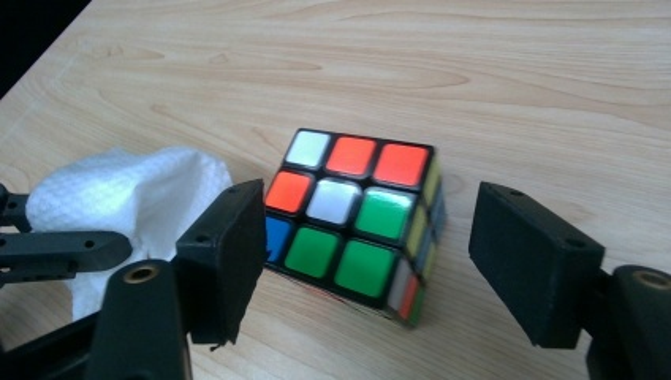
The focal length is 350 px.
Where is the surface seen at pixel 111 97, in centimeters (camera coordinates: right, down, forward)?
(-20.8, -8.6, 31.9)

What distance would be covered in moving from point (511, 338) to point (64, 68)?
19.36 inches

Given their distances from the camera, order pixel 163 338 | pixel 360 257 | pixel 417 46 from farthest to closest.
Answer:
pixel 417 46, pixel 360 257, pixel 163 338

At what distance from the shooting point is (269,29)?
10.98 inches

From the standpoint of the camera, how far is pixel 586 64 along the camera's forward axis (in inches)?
6.69

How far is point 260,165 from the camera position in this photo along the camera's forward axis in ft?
0.704

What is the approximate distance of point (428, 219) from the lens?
0.128 m

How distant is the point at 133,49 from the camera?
13.64 inches

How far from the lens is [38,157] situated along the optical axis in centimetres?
31.5

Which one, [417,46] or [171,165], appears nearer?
[171,165]

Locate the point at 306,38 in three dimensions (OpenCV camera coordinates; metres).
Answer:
(-0.021, -0.113, 0.256)

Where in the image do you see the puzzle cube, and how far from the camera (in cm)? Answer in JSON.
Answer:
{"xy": [356, 222], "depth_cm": 11.4}

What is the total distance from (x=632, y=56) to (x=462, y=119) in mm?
82

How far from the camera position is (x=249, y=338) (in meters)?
0.166

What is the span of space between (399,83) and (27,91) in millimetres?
435

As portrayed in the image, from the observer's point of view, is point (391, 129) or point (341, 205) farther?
point (391, 129)

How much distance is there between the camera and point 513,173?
0.158 meters

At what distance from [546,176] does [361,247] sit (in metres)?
0.099
